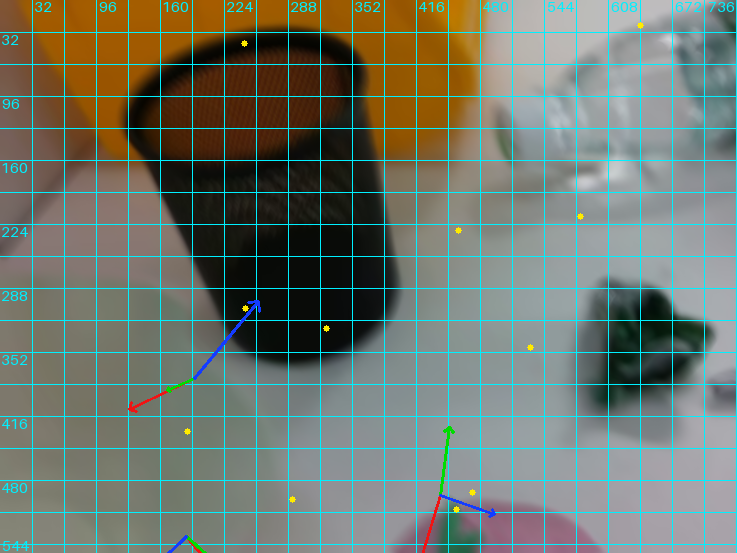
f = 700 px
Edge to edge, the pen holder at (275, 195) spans 7.7 cm.
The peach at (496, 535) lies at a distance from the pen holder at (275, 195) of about 12.8 cm.
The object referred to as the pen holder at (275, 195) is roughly 12.8 cm long.
